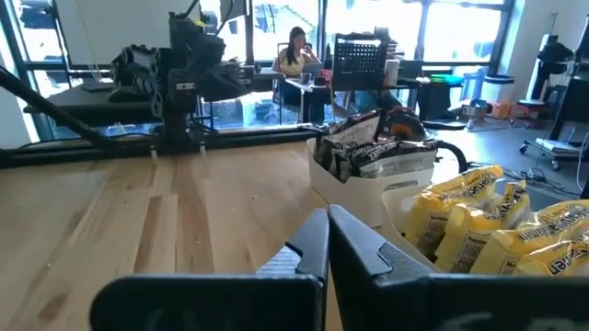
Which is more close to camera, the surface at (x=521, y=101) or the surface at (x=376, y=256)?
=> The surface at (x=376, y=256) is closest.
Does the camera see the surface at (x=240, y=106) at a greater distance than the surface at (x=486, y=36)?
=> No
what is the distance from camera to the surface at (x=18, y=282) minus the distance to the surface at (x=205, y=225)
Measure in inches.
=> Close to -4 inches.
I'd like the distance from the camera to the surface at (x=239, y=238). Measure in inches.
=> Estimated at 16 inches.
